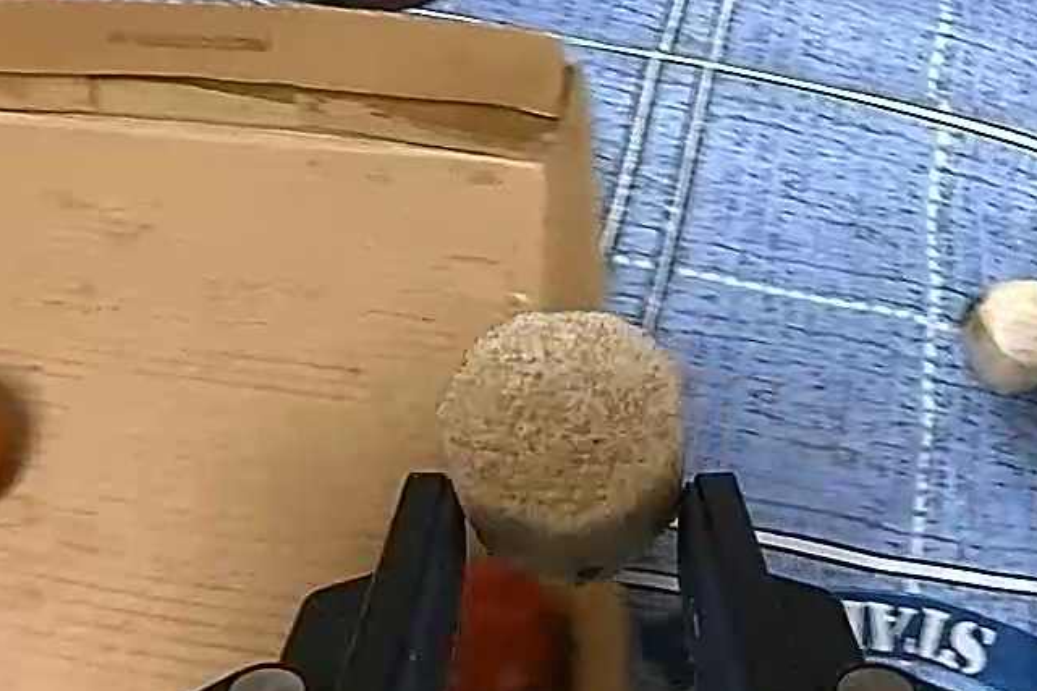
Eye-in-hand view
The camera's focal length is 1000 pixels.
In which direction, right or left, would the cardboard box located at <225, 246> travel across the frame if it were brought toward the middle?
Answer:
right
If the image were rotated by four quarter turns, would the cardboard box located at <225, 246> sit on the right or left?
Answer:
left
